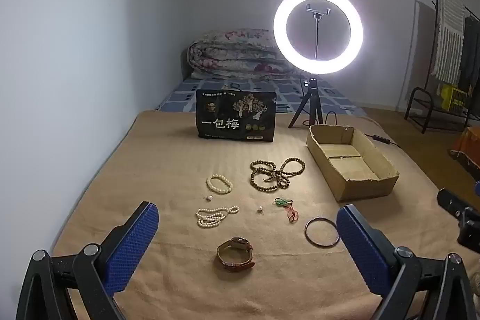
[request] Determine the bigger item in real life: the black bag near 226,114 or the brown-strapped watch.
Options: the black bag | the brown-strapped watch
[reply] the black bag
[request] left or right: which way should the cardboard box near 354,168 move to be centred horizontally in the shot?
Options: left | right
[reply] left
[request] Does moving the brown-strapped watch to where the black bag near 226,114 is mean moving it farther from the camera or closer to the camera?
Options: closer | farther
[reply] farther
